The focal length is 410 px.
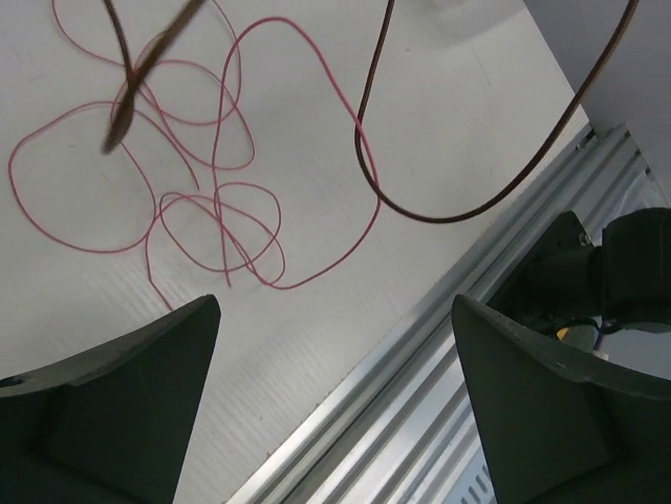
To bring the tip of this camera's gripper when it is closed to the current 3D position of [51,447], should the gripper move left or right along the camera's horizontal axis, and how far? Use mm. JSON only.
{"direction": "left", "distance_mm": 42}

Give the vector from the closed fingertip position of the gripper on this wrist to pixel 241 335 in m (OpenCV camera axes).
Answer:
(-0.053, 0.029, 0.117)

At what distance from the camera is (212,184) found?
10.69 inches

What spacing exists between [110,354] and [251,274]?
0.605ft

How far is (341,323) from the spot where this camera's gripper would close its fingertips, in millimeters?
155

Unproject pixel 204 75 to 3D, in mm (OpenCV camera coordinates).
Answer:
(-83, -133, 280)

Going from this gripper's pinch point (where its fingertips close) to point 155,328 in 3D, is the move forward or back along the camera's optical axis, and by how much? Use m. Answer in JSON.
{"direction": "back", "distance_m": 0.040}

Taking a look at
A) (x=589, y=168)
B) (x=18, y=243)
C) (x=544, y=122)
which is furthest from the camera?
(x=589, y=168)

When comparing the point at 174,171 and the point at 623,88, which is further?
the point at 623,88

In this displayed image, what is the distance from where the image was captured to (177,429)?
113 millimetres

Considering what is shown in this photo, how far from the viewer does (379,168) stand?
0.337 meters

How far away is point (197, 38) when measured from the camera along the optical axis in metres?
0.282

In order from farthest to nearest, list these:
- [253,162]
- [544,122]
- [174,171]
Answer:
[544,122] → [253,162] → [174,171]

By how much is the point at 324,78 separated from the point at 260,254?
15.8 centimetres

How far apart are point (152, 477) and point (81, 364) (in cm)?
3.5

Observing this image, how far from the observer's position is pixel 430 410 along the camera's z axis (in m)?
0.326

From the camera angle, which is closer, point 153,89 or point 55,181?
point 55,181

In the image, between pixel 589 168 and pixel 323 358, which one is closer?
pixel 323 358

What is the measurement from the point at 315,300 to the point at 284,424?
0.283 ft

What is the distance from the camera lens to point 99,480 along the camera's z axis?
7.7 centimetres

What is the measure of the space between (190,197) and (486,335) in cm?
21.1

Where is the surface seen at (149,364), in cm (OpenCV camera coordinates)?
(-4.2, 2.4, 9.6)

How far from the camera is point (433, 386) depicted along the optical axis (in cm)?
33.2

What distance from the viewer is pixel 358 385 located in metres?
0.303

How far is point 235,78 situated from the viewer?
290mm

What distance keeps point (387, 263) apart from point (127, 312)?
0.628ft

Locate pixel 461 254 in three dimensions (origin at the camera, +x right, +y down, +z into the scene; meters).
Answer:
(0.127, -0.010, 0.370)
